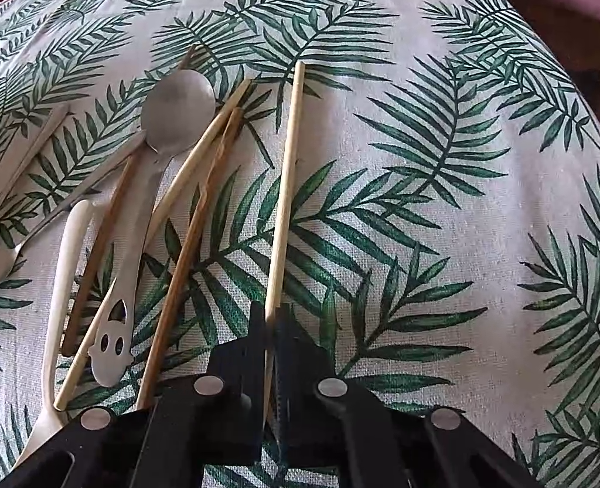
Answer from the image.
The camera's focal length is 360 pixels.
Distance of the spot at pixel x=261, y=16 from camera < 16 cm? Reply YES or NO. NO.
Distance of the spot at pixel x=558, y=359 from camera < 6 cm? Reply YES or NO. NO.
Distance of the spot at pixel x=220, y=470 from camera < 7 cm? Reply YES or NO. NO.
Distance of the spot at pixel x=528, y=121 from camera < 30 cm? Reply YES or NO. YES.
